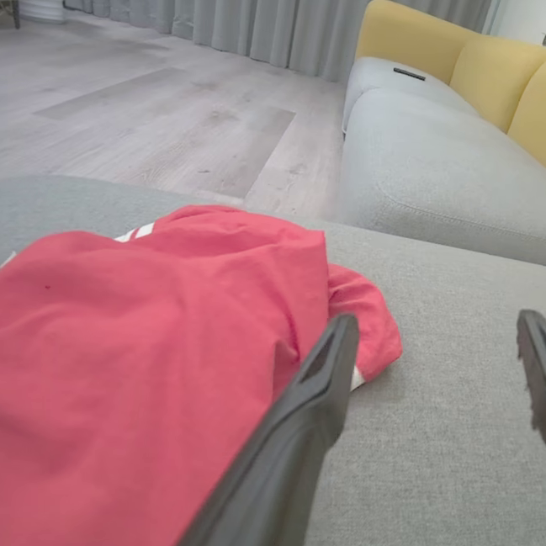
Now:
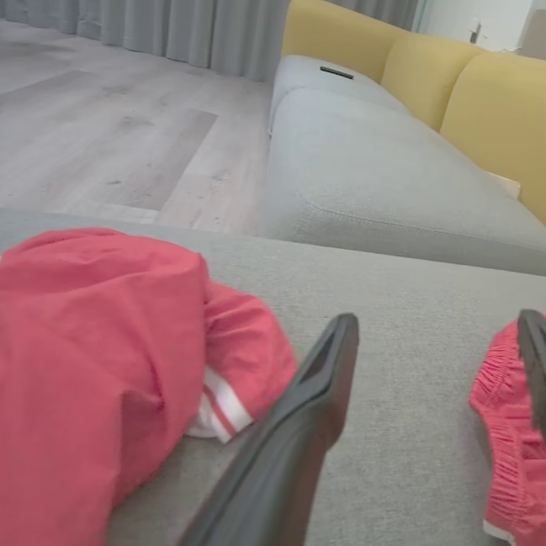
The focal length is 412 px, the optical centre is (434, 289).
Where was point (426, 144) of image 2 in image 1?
[496, 145]
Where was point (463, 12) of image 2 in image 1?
[536, 14]
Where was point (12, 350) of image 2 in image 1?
[188, 298]
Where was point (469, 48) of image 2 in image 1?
[541, 51]
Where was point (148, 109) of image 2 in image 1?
[233, 105]
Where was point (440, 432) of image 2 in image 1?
[525, 413]
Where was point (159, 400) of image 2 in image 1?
[296, 353]
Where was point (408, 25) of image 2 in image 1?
[479, 28]
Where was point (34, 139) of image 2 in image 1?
[135, 129]
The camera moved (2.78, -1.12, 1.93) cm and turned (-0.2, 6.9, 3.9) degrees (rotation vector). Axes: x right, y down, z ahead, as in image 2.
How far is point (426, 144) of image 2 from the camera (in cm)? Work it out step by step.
Match in image 1: (496, 145)
Lens distortion: small
Without the rotation = (496, 145) rotated by (0.2, -6.9, -3.9) degrees = (436, 143)
Parallax in x = 436 - 426 = 10 px
Pixels from centre = 436 - 434 = 2 px
Depth = (focal length * move right - pixels from centre * move ahead) / parallax = (412 * 2.78 - 2 * 1.93) / 10 = (1145.36 - 3.86) / 10 = 1141.5 / 10 = 114.2 cm
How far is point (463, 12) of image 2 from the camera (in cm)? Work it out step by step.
Match in image 1: (536, 14)
Lens distortion: too large to triangulate
Depth by eye ≈ 235.6 cm
